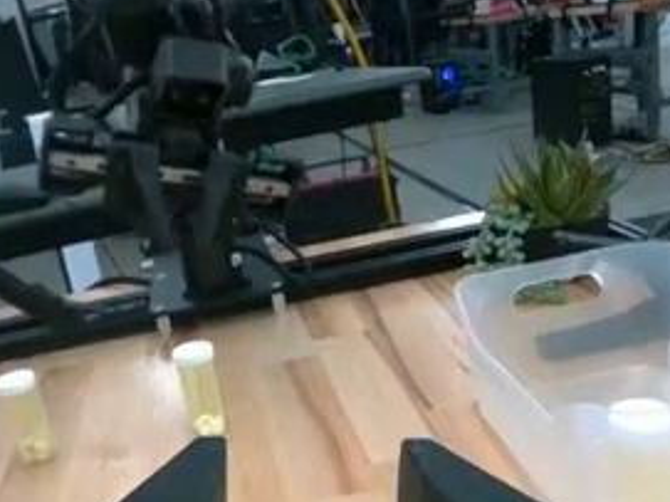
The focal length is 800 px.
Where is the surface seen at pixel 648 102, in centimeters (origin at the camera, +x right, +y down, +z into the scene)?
(178.6, -83.6, 494.1)

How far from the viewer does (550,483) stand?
1.328 feet

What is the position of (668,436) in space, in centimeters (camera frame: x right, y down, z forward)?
(13.2, 7.5, 33.0)

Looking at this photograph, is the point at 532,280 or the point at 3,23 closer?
the point at 532,280

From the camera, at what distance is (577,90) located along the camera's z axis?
497.3 centimetres

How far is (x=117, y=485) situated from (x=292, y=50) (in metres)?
1.247

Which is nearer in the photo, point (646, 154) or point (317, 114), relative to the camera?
point (317, 114)

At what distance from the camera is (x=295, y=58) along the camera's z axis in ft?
5.245

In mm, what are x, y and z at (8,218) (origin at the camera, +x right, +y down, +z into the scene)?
(-452, -45, 1074)

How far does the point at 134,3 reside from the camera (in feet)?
1.843

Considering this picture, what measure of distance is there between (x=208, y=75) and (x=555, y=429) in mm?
326

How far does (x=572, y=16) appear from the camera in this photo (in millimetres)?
5123

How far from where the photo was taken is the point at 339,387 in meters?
0.568

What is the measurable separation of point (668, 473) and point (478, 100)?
529.0 cm

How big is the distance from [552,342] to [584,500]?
17.9 centimetres

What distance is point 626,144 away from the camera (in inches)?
196.91

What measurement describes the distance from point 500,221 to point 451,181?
3.662 meters

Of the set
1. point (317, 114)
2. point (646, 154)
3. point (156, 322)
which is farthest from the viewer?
point (646, 154)

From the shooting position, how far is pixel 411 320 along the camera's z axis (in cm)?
67.6

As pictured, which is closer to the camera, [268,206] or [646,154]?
[268,206]

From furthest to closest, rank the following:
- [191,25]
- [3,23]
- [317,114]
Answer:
[3,23] → [317,114] → [191,25]

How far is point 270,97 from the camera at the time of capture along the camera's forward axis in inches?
48.89

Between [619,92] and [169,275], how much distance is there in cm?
471.7
